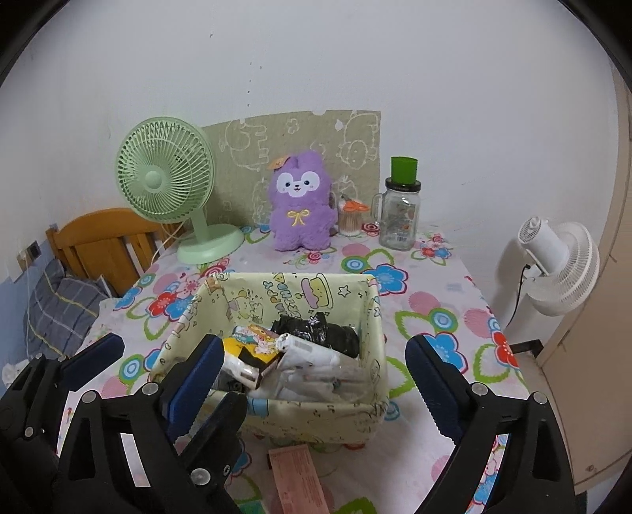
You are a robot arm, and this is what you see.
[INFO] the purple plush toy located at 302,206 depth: 47 centimeters.
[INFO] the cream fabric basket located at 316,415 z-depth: 14 centimeters.
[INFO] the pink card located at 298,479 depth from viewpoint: 16 centimeters.
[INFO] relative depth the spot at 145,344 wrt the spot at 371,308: 8 centimeters.
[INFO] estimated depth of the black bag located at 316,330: 26 centimeters.
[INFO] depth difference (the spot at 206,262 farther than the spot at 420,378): 40 centimeters.
